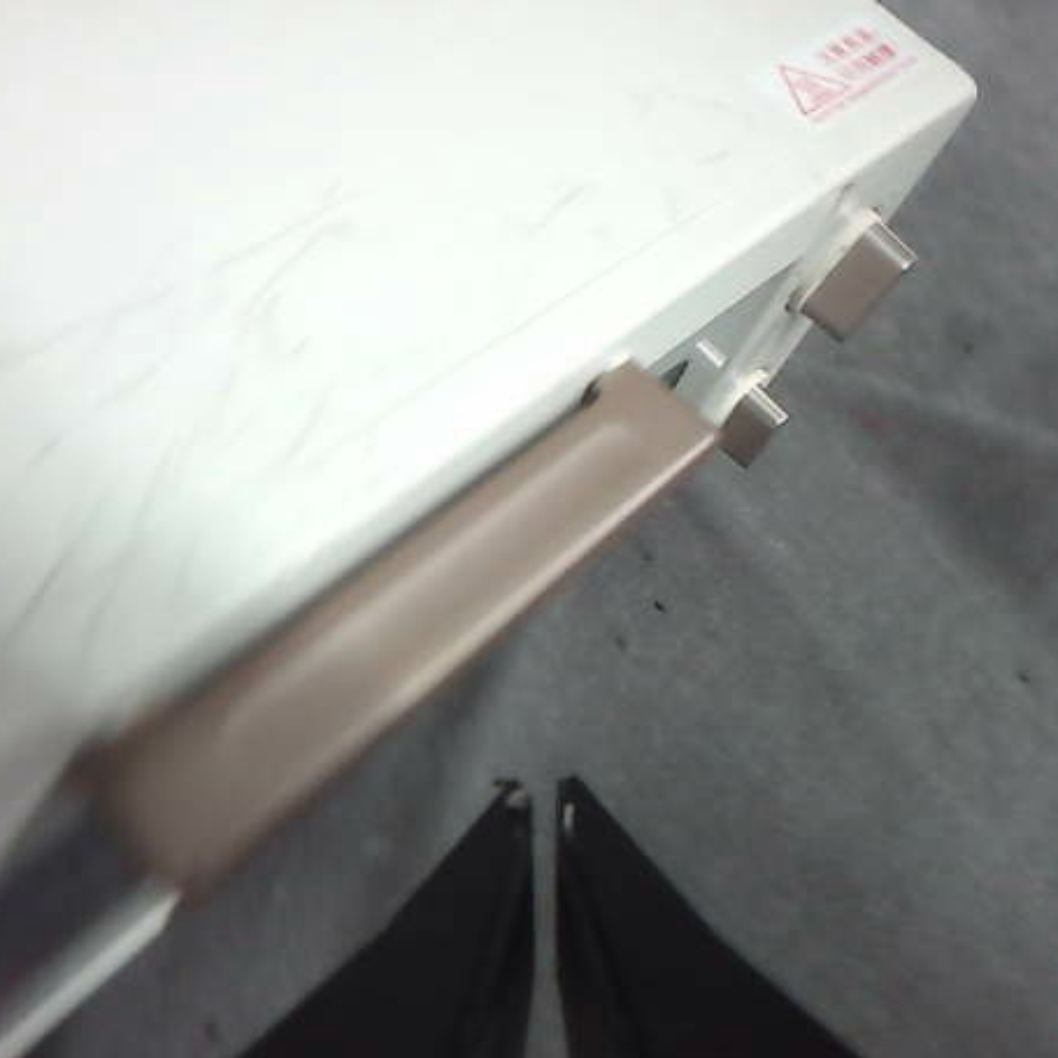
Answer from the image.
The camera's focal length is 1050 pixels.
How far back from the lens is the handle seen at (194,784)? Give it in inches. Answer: Looks like 6.5 in.
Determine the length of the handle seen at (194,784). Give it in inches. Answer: It's 5.4 in long.
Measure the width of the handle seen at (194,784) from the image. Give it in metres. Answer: I'd say 0.026 m.
